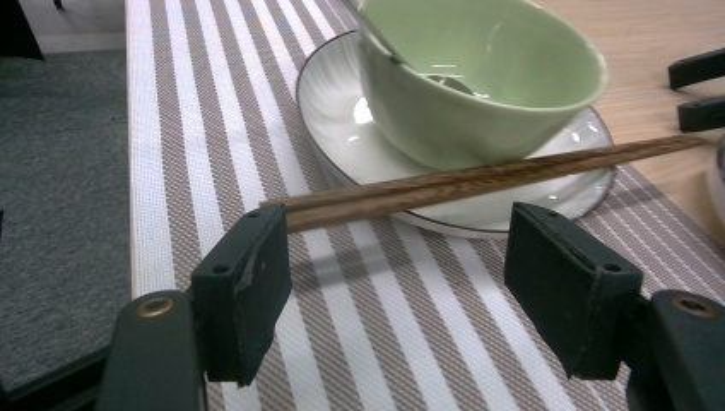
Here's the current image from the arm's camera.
How much further from the lens than point x=194, y=36 is point x=106, y=151? Roughly is fine.
Answer:
0.75 metres
Estimate, in the real 3D scene, the distance from point x=43, y=360 to point x=337, y=196. Roughly is fine.
Answer:
0.86 metres
What is the depth value of point x=262, y=384? Roughly is fine.
Answer:
0.14 metres
Work out how far point x=337, y=196 is from the camera's viewpoint. Roughly is fine.
Answer:
0.15 metres
For point x=43, y=360 and point x=52, y=52, whose distance to the camera is larger?
Answer:
Point x=52, y=52
